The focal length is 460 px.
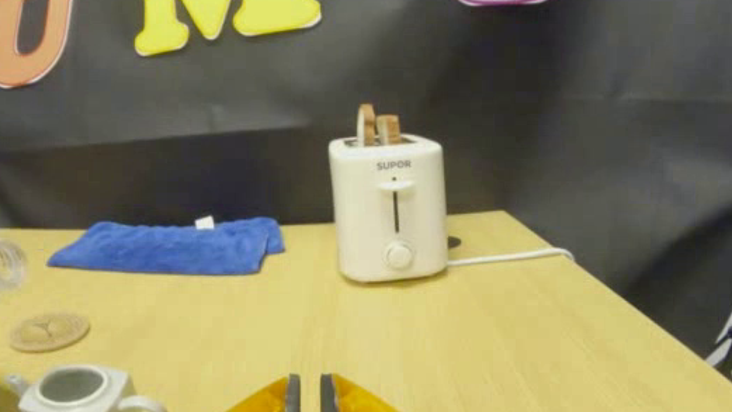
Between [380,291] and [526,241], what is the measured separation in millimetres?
238

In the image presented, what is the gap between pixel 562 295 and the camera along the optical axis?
41.9cm

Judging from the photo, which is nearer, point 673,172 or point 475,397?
point 475,397

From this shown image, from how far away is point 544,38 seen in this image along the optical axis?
0.59 m

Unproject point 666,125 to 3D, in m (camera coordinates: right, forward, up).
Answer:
(0.472, 0.575, 0.130)

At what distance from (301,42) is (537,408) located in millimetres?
639

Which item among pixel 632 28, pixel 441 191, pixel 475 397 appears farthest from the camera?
pixel 632 28

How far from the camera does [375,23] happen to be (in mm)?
628

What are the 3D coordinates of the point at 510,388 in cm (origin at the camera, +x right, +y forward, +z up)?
(10.4, 28.1, -14.5)

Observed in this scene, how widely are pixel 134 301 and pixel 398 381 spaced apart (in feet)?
1.07

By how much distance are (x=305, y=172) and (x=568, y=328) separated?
1.620ft

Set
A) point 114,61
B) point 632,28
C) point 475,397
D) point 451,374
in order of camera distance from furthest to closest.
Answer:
point 114,61 → point 632,28 → point 451,374 → point 475,397

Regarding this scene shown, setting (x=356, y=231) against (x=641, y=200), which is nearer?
(x=356, y=231)

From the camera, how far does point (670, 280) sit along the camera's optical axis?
23.97 inches

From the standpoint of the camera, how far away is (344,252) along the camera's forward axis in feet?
1.65

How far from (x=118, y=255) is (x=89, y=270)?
5.3cm

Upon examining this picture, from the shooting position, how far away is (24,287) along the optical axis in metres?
0.46

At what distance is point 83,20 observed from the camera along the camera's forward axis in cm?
69.9

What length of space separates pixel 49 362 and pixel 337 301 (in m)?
0.30

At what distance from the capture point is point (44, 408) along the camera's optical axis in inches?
6.63

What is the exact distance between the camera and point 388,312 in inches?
16.74

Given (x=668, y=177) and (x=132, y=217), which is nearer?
(x=668, y=177)

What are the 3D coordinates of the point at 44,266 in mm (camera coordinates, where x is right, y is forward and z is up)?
(-484, 552, -114)
